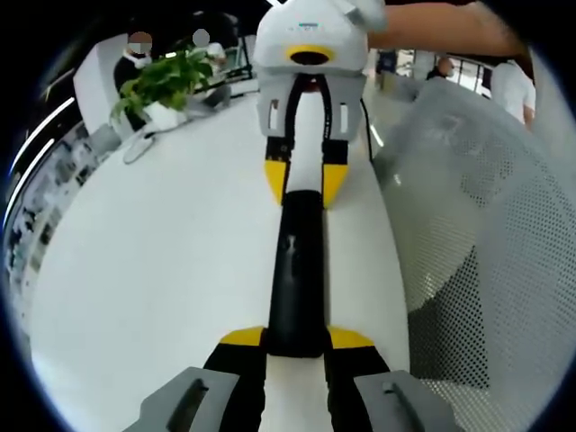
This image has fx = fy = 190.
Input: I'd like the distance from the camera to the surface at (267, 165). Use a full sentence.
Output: Seen from the camera, the surface at (267, 165) lies at a depth of 16.3 cm.
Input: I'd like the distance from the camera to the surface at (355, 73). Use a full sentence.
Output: Seen from the camera, the surface at (355, 73) lies at a depth of 11.0 cm.
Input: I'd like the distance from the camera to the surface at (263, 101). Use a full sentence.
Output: Seen from the camera, the surface at (263, 101) lies at a depth of 13.4 cm.
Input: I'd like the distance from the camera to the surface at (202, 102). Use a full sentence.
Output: Seen from the camera, the surface at (202, 102) lies at a depth of 43.5 cm.
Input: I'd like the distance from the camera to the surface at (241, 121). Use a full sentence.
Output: Seen from the camera, the surface at (241, 121) lies at a depth of 39.5 cm.
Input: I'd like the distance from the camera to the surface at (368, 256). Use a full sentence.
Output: Seen from the camera, the surface at (368, 256) lies at a depth of 15.8 cm.
